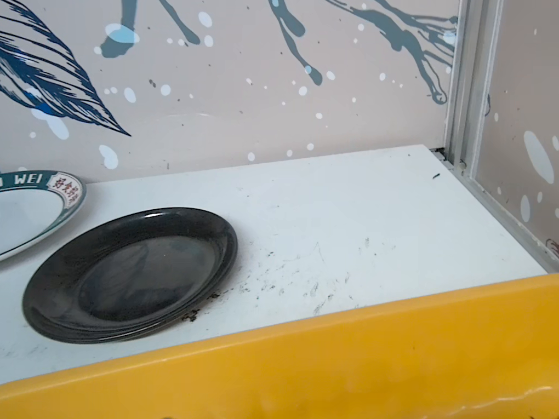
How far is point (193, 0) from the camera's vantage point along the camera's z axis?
0.44m

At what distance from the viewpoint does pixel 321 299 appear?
285 millimetres

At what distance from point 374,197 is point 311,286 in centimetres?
14.4

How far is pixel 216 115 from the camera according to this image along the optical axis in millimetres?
492

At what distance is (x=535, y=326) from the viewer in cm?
16.9

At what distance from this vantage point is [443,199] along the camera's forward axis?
376 millimetres

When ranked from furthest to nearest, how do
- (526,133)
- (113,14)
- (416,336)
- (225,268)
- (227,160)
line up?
(227,160)
(113,14)
(526,133)
(225,268)
(416,336)

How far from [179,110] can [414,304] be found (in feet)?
1.30

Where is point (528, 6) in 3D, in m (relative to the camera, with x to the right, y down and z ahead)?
(0.257, -0.199, 0.342)

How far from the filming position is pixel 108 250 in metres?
0.36

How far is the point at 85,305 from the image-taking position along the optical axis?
1.034 feet

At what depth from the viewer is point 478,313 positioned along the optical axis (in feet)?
0.55

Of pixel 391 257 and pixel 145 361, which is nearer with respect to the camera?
pixel 145 361

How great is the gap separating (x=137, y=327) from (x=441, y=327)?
0.20 meters

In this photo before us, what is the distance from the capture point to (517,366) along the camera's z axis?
0.592ft

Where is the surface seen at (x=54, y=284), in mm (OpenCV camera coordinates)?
(-164, 55, 325)

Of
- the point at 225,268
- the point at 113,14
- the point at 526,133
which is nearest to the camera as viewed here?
the point at 225,268

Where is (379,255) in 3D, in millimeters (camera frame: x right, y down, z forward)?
(91, 39, 318)

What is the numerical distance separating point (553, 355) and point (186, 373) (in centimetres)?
19.3

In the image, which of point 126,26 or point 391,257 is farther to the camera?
point 126,26

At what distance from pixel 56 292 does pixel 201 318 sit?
113mm

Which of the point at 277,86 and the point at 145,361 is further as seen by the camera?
the point at 277,86

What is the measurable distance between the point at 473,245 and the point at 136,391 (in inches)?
10.89
